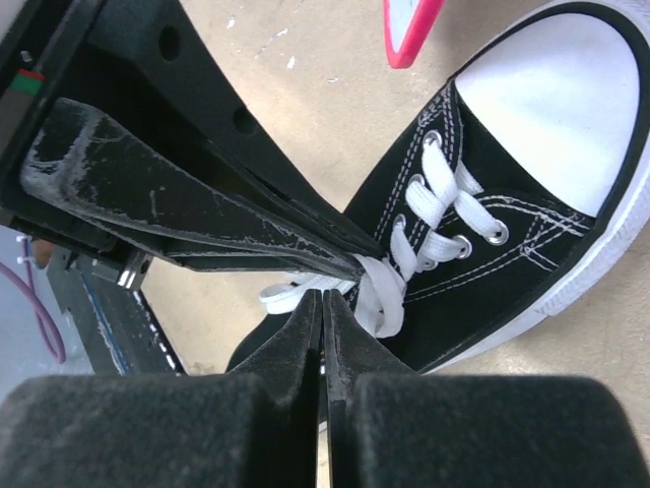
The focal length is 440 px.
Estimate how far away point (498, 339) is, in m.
0.172
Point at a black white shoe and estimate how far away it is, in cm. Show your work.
Pixel: (506, 200)
Endpoints: (417, 117), (600, 277)
Apparent size = √((600 − 417)² + (277 − 117)²) = 243 px
Actual size ≈ 8.8 cm
Depth = focal length × actual size / apparent size = 440 × 8.8 / 243 = 15.9 cm
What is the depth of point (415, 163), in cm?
17.5
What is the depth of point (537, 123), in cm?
14.2
